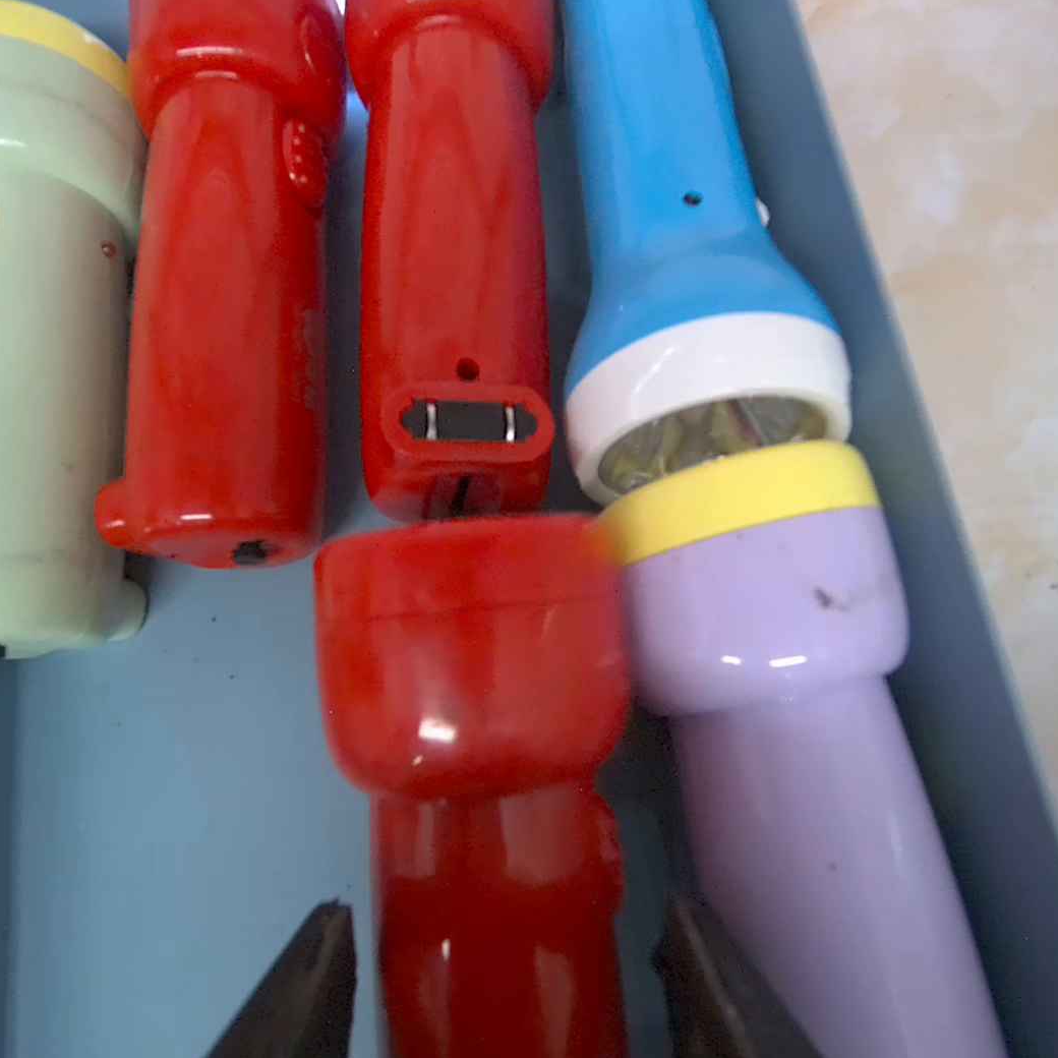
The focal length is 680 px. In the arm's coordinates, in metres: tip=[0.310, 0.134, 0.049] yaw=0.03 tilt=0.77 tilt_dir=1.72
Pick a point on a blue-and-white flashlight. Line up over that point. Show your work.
Blue-and-white flashlight: at (677, 175)
Spot straight below the gripper: (513, 941)
Gap right in the image ≈ 0.029 m
Gap up in the image ≈ 0.114 m
Image right, in the arm's axes = (cos(yaw), sin(yaw)) = (cos(0.03), sin(0.03)) = (1.000, 0.030)
Image up, in the arm's axes = (-sin(yaw), cos(yaw)) = (-0.030, 1.000)
Move = gap right × image right + gap up × image up = 0.029 × (1.000, 0.030) + 0.114 × (-0.030, 1.000) = (0.026, 0.115) m
New position = tip + move = (0.310, 0.134) + (0.026, 0.115) = (0.336, 0.249) m
Length of the move = √(0.026² + 0.115²) = 0.118 m
Lined up to begin with (within 0.02 m)? 0.118 ≥ 0.02, so no
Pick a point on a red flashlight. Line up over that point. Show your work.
Red flashlight: at (475, 682)
Spot straight below the gripper: (513, 941)
Gap right in the image ≈ -0.003 m
Gap up in the image ≈ 0.031 m
Image right, in the arm's axes = (cos(yaw), sin(yaw)) = (cos(0.03), sin(0.03)) = (1.000, 0.030)
Image up, in the arm's axes = (-sin(yaw), cos(yaw)) = (-0.030, 1.000)
Move = gap right × image right + gap up × image up = -0.003 × (1.000, 0.030) + 0.031 × (-0.030, 1.000) = (-0.004, 0.031) m
New position = tip + move = (0.310, 0.134) + (-0.004, 0.031) = (0.306, 0.165) m
Length of the move = √((-0.004)² + 0.031²) = 0.031 m
Lined up to begin with (within 0.02 m)? 0.031 ≥ 0.02, so no
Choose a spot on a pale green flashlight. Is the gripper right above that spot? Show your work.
Pale green flashlight: at (10, 387)
Spot straight below the gripper: (513, 941)
Gap right in the image ≈ -0.095 m
Gap up in the image ≈ 0.084 m
Image right, in the arm's axes = (cos(yaw), sin(yaw)) = (cos(0.03), sin(0.03)) = (1.000, 0.030)
Image up, in the arm's axes = (-sin(yaw), cos(yaw)) = (-0.030, 1.000)
Move = gap right × image right + gap up × image up = -0.095 × (1.000, 0.030) + 0.084 × (-0.030, 1.000) = (-0.098, 0.081) m
New position = tip + move = (0.310, 0.134) + (-0.098, 0.081) = (0.212, 0.215) m
Length of the move = √((-0.098)² + 0.081²) = 0.127 m
Lined up (within 0.02 m)? 0.127 ≥ 0.02, so no
